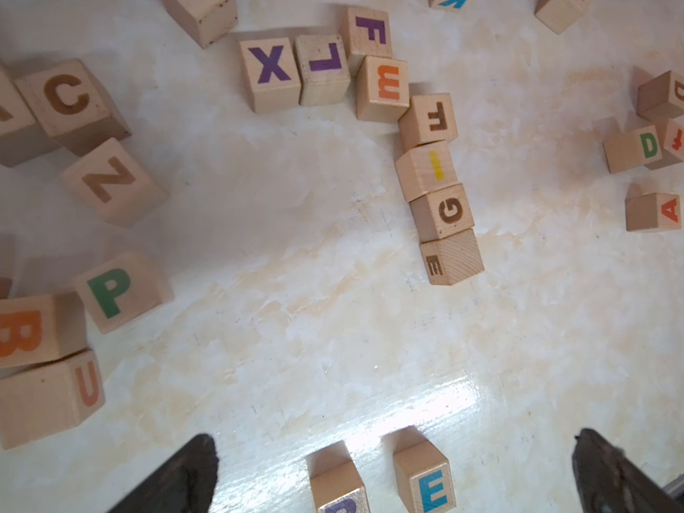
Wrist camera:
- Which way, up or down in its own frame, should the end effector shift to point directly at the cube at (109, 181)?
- up
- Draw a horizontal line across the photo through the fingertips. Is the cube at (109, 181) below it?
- no
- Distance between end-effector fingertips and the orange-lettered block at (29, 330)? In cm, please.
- around 18.0 centimetres
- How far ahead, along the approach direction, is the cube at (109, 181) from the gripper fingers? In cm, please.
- around 11.1 centimetres
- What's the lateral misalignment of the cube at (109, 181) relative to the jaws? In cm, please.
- left 14.1 centimetres
